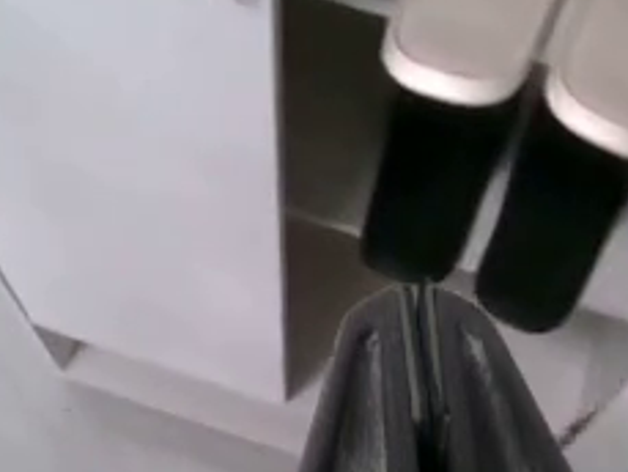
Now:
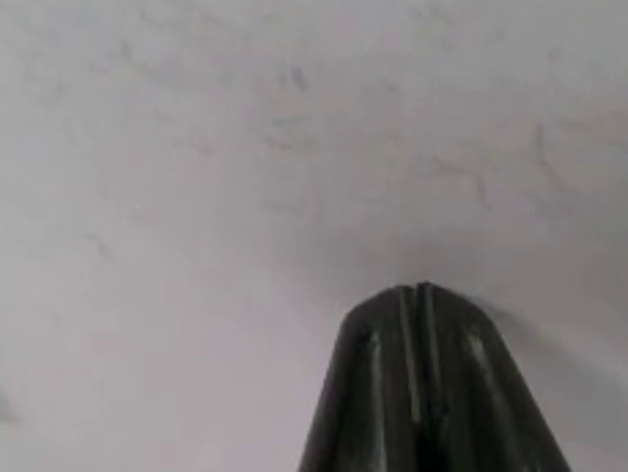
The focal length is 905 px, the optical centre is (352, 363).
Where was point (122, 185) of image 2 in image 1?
out of view
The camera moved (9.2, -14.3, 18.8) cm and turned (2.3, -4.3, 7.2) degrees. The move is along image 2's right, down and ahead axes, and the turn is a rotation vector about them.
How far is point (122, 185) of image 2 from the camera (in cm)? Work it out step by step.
In image 1: out of view, so can't triangulate
Depth by eye ≈ 13.3 cm
